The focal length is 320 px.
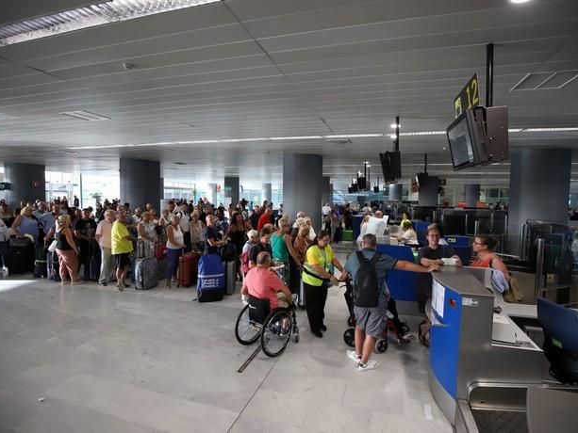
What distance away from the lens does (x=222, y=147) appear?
1034 cm

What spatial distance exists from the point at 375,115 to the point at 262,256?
369 cm

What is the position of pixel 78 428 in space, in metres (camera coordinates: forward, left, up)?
(2.76, 1.76, -1.78)

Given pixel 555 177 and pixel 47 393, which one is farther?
pixel 555 177

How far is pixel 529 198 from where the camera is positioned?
925 cm

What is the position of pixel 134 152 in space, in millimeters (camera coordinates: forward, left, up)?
(12192, 5744, 2373)

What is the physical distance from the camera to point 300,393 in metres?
3.24

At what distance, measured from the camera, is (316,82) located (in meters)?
4.33

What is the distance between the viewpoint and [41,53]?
12.0 ft

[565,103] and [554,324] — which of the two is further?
[565,103]

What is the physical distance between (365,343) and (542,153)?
360 inches

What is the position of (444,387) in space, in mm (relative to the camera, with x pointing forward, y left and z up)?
(2858, -1409, -1548)

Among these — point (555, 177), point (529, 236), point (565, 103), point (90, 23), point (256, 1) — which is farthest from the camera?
point (555, 177)

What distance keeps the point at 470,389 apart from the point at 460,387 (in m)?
0.08

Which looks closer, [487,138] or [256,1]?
[256,1]

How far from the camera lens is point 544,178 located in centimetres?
914

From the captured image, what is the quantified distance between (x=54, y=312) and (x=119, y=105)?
12.0 ft

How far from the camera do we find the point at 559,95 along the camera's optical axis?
4459mm

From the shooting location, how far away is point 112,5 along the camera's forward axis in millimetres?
2724

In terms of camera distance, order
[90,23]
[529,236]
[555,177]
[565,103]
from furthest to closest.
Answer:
[555,177]
[529,236]
[565,103]
[90,23]

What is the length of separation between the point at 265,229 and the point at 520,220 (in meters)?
8.40

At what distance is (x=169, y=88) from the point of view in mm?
4728

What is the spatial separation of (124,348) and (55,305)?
2.58m
